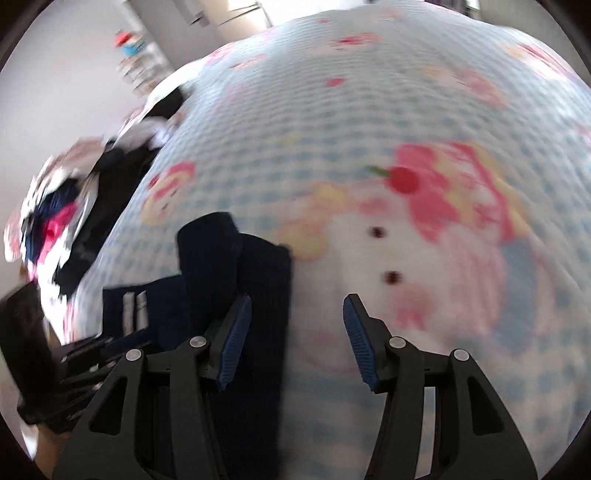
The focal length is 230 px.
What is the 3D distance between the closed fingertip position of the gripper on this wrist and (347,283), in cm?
4.0

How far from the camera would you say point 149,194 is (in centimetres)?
32.0

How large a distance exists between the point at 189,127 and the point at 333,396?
53.5 cm

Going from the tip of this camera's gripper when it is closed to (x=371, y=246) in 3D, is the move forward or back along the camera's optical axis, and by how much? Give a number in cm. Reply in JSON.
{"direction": "forward", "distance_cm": 2.5}

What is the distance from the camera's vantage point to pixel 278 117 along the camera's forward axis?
296 millimetres

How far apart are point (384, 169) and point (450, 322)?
13.9 centimetres

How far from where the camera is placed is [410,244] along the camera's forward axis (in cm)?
14.4

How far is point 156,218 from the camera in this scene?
0.896 feet

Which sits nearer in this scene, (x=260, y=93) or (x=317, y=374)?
(x=317, y=374)

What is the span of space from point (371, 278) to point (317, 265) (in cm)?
4.0

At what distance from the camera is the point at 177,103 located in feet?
1.900

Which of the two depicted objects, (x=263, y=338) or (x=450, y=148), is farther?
(x=450, y=148)

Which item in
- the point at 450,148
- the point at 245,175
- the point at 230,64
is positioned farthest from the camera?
the point at 230,64

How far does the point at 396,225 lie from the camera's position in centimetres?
15.6

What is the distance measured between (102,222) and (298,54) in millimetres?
624

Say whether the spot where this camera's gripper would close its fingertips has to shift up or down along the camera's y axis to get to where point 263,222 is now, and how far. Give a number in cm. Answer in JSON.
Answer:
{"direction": "up", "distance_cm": 5.3}

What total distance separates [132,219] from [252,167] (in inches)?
9.10

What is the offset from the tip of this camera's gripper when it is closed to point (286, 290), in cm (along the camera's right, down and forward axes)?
(-0.6, -0.3, 2.2)

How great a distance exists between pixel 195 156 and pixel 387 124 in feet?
0.942

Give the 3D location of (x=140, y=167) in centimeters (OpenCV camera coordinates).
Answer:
(-33.5, -16.1, 39.7)

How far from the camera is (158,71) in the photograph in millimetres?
1735

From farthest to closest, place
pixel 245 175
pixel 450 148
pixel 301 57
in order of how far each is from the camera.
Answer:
pixel 301 57 → pixel 245 175 → pixel 450 148

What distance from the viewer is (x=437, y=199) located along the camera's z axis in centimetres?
15.3

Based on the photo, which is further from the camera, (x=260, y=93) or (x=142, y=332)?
(x=260, y=93)

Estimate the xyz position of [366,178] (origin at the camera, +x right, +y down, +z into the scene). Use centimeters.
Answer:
(6.4, -5.5, 18.7)

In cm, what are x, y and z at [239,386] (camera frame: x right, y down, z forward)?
(-3.3, 8.7, 11.3)

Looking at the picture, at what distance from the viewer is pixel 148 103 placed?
3.130 ft
